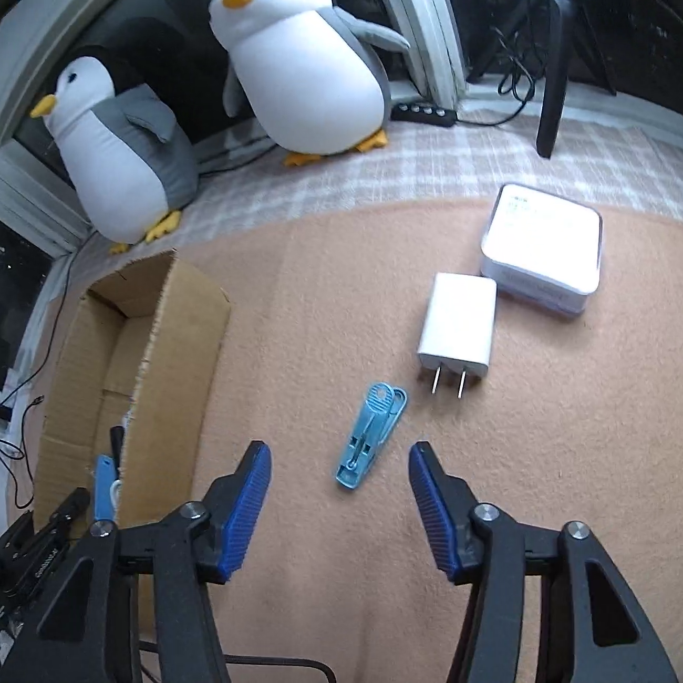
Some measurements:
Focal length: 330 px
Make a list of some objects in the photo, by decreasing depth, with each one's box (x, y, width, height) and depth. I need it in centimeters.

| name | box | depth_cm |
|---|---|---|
| cardboard box | [34, 252, 197, 276] | 25.7 |
| black power strip | [390, 103, 68, 24] | 23.5 |
| blue plastic object | [94, 455, 24, 66] | 21.5 |
| white power adapter | [417, 273, 80, 125] | 14.5 |
| blue plastic clothespin | [336, 382, 72, 107] | 14.3 |
| white plastic box | [481, 184, 122, 132] | 13.9 |
| blue plastic object | [217, 443, 55, 138] | 7.7 |
| blue plastic object | [409, 444, 53, 138] | 7.7 |

